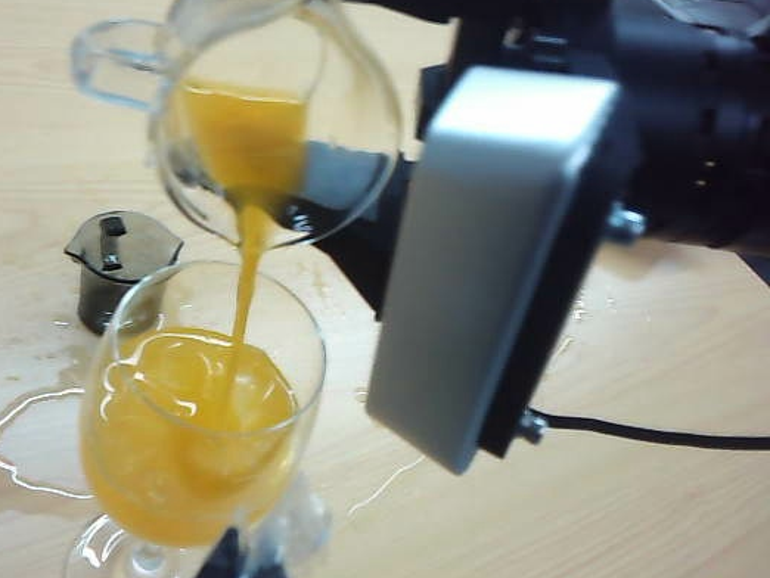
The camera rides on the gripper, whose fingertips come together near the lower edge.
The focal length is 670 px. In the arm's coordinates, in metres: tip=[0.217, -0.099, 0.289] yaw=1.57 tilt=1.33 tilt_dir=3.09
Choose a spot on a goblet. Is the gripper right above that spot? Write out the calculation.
Goblet: pixel (202, 420)
Where the gripper would land: below the picture
Gap right in the picture ~ -0.006 m
Gap up in the picture ~ 0.090 m
Picture right, in the arm's axes = (cos(yaw), sin(yaw)) = (cos(1.57), sin(1.57)) = (0.001, 1.000)
Picture up, in the arm's axes = (-sin(yaw), cos(yaw)) = (-1.000, 0.001)
Move = gap right * picture right + gap up * picture up = -0.006 * (0.001, 1.000) + 0.090 * (-1.000, 0.001) = (-0.090, -0.006) m
Goal = tip + move = (0.217, -0.099) + (-0.090, -0.006) = (0.127, -0.105) m
Length of the move = sqrt((-0.090)**2 + (-0.006)**2) = 0.090 m
Lined up (within 0.02 m)? 0.090 >= 0.02, so no
